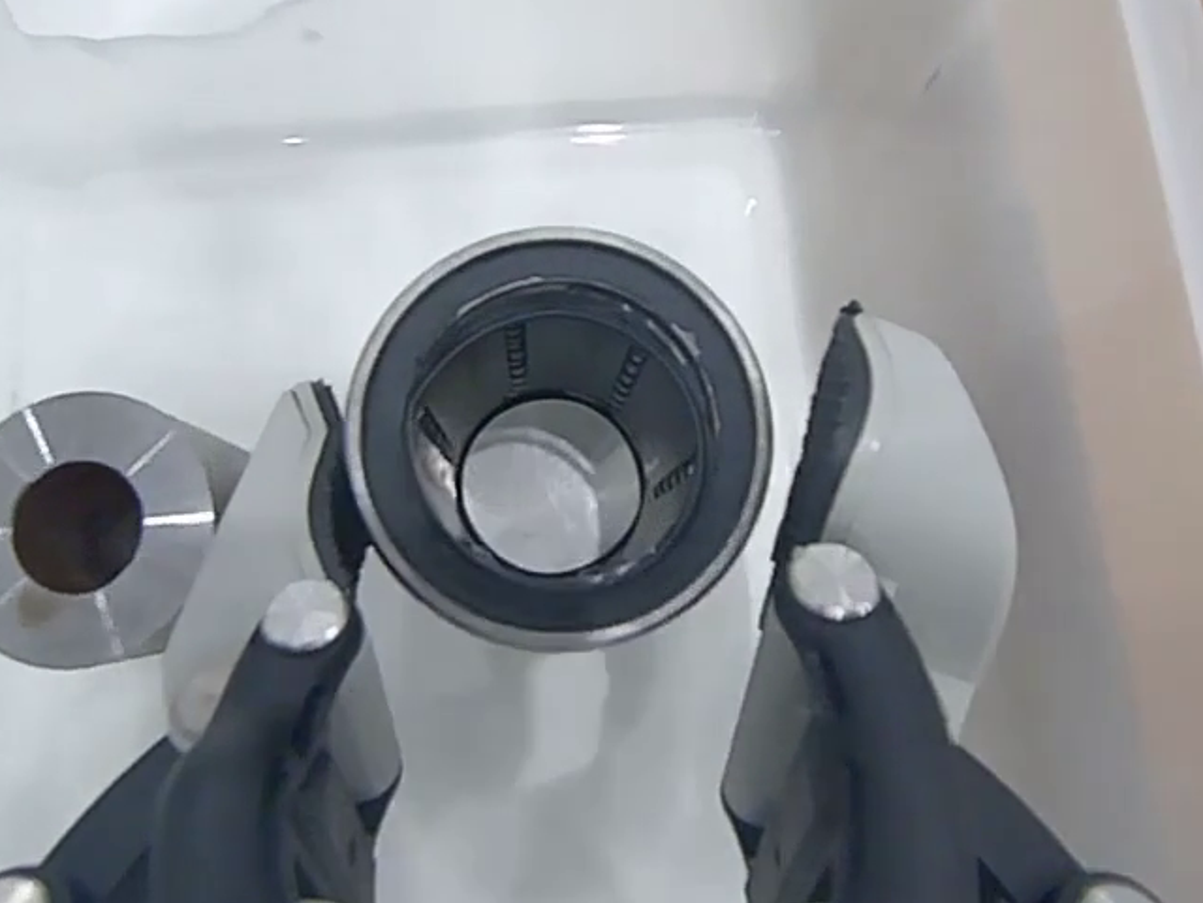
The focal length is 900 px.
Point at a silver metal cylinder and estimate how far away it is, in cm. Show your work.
Location: (81, 529)
Opposite edges: (14, 656), (136, 400)
Span in the image = √((136 - 14)² + (656 - 400)²) = 284 px
True span ≈ 3.8 cm
Depth = focal length × true span / span in the image = 900 × 3.8 / 284 = 12.0 cm
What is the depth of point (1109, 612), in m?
0.105
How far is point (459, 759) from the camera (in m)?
0.168
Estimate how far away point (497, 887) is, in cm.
16.3
